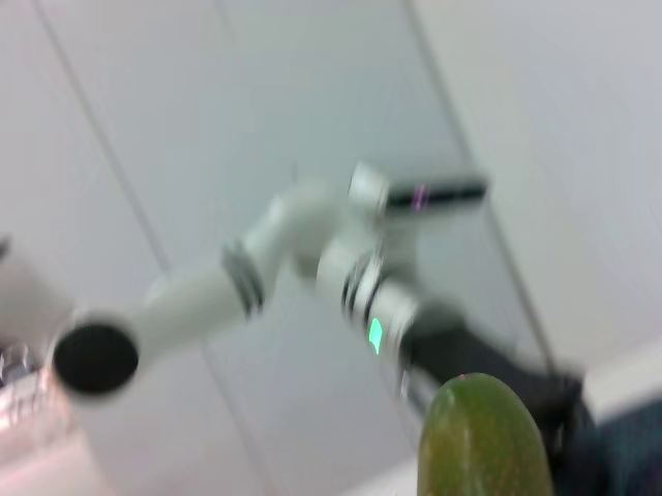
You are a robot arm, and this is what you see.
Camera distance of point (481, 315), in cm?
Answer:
approximately 145.7 centimetres
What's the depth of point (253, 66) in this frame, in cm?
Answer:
approximately 134.7 centimetres
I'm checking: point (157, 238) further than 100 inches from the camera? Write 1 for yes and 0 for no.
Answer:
0
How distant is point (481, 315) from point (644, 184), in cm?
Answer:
approximately 69.1 centimetres
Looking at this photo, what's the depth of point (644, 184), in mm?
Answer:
approximately 811 millimetres
